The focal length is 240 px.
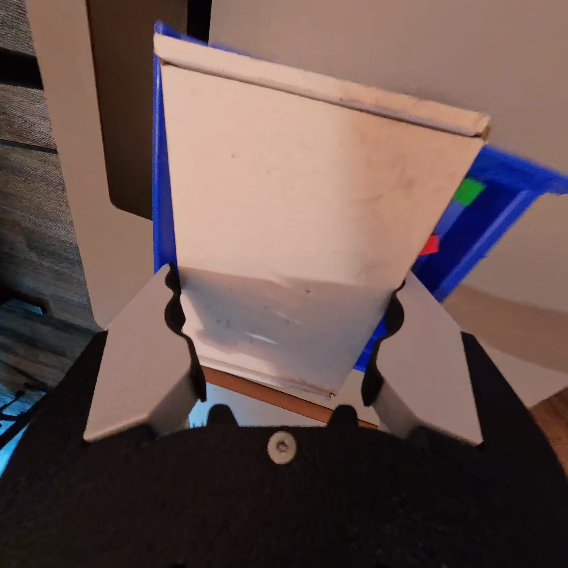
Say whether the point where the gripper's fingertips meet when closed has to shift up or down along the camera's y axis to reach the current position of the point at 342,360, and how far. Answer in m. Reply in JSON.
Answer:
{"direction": "down", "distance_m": 0.059}

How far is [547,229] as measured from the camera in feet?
0.812

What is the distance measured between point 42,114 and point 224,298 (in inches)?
58.57

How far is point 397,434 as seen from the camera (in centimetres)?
6.5

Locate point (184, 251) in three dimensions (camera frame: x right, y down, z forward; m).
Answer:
(-0.048, -0.016, 0.113)

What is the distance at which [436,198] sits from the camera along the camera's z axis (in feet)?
0.272

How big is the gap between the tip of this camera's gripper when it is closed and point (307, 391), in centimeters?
8.7

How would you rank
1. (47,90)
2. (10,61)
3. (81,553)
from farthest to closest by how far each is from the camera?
(10,61) → (47,90) → (81,553)

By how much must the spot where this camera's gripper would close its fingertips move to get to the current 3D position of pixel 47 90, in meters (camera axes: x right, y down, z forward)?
(-0.258, -0.197, 0.107)

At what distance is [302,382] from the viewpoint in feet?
0.505

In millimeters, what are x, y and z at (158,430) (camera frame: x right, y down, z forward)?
(-32, 37, 61)

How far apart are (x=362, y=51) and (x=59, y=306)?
217.9 centimetres

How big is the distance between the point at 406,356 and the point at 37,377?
3.297 m

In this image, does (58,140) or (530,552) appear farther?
(58,140)

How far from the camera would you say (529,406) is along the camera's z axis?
380 mm

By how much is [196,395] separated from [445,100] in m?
0.291

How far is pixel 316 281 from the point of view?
0.110 meters

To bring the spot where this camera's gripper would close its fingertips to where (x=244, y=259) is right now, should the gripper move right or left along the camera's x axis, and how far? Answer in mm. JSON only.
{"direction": "left", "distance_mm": 18}

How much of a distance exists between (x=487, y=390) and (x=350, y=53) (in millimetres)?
265

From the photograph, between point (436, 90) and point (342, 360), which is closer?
point (342, 360)

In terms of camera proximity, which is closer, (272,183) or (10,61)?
(272,183)

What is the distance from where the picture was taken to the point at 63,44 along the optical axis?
23.5 centimetres

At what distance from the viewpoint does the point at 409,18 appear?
0.187 m

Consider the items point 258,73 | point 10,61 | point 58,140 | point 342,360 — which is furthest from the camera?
point 10,61

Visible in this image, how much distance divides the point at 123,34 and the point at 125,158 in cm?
11.1

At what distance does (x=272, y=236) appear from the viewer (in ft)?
0.333

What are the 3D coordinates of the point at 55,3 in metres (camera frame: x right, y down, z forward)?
(-0.211, -0.258, 0.219)
